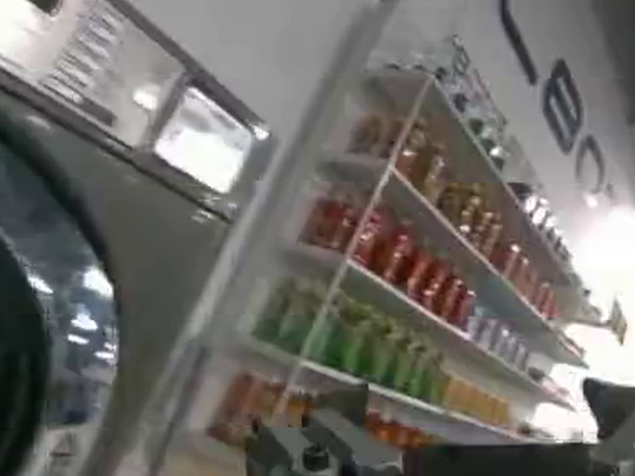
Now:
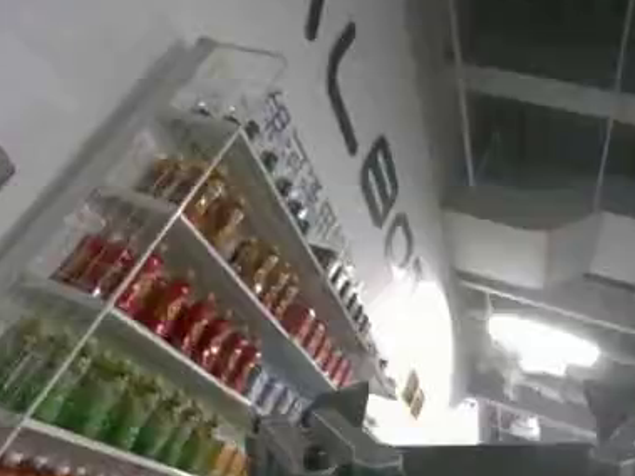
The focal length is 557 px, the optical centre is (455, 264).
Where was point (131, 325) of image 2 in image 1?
[366, 275]
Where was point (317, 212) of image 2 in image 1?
[506, 147]
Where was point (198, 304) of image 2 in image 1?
[416, 250]
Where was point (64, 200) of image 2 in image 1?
[299, 168]
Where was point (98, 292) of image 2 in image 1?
[336, 247]
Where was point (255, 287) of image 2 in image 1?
[462, 229]
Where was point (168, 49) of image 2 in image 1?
[356, 14]
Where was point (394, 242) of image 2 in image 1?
[584, 167]
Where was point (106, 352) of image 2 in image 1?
[350, 300]
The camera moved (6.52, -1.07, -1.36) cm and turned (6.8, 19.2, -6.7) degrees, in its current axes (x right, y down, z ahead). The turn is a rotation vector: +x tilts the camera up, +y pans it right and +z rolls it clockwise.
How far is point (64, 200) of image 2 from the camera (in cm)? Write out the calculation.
Match in image 1: (299, 168)
Lens distortion: small
With the camera's turn undone = (299, 168) rotated by (-6.8, -19.2, 6.7) degrees = (84, 193)
Shift in x = 84 − 64 = 20 px
Pixels from centre = 84 − 455 = -371 px
Depth = (focal length × move right − pixels from centre × move ahead) / shift = (557 × 6.52 − (-371) × (-1.36)) / 20 = (3631.64 − 504.56) / 20 = 3127.08 / 20 = 156.4 cm
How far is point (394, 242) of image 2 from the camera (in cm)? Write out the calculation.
Match in image 1: (584, 167)
Lens distortion: small
With the camera's turn undone = (584, 167) rotated by (-6.8, -19.2, 6.7) degrees = (401, 240)
Shift in x = 401 − 394 = 7 px, too small to triangulate
Depth by eye ≈ 414.0 cm
